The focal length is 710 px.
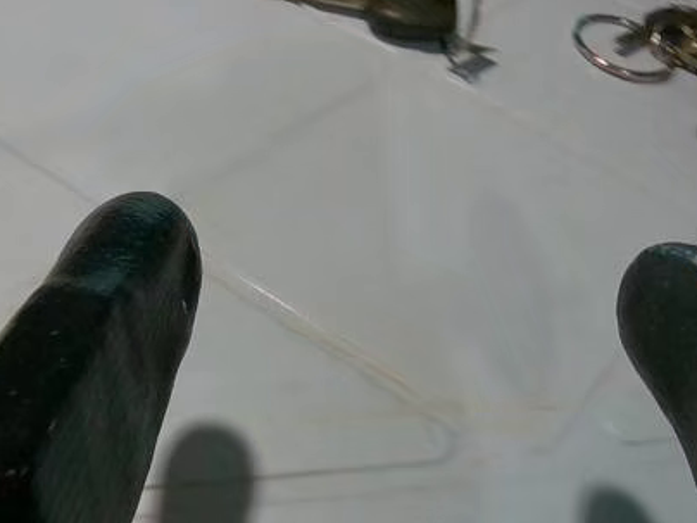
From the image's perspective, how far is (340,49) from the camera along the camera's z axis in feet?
0.75

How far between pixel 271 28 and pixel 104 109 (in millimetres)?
66

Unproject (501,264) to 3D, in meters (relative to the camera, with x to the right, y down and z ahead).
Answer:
(0.039, 0.001, 0.180)

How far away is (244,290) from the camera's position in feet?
0.54

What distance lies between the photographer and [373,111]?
21.1 centimetres

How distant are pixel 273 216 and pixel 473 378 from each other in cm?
6.4

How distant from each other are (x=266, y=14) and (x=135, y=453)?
185mm

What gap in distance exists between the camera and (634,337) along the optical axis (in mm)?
101

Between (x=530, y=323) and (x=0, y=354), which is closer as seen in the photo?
(x=0, y=354)

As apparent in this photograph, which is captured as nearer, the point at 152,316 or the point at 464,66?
the point at 152,316

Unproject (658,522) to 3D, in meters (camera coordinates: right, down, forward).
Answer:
(0.063, 0.053, 0.144)

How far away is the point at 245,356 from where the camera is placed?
0.504 ft

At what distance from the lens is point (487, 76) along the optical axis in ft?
0.76

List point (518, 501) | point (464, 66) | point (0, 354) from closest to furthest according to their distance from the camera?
point (0, 354) → point (518, 501) → point (464, 66)

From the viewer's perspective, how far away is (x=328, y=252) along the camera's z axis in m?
0.17

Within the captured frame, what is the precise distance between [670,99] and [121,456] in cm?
22.7

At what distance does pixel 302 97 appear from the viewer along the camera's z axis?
0.21 meters

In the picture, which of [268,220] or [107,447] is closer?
[107,447]

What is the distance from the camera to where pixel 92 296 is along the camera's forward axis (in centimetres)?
7.4

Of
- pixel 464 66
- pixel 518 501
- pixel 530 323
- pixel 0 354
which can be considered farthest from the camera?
pixel 464 66

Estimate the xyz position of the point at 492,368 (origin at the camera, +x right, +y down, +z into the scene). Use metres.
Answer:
(0.033, 0.024, 0.161)

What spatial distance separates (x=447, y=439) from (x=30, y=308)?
0.10 m

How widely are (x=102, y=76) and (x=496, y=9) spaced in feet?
0.48
